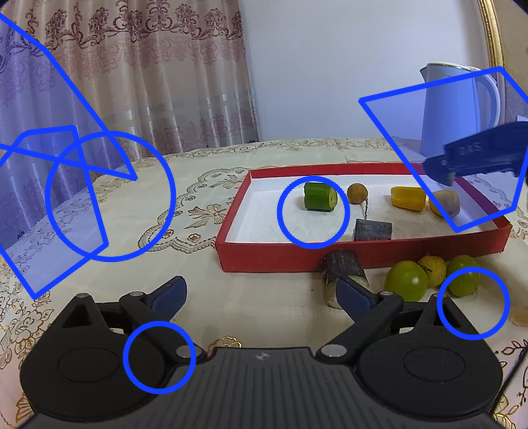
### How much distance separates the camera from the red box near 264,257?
20.5 centimetres

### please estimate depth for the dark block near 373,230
19.3 centimetres

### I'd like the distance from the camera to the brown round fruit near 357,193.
29.1 centimetres

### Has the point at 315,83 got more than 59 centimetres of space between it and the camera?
Yes

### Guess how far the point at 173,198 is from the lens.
39.6 centimetres

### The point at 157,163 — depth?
63.3 centimetres

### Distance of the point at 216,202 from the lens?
36.3 centimetres

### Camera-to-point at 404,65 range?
83.1 centimetres

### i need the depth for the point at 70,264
25.5 centimetres

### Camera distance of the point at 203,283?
21.1 centimetres

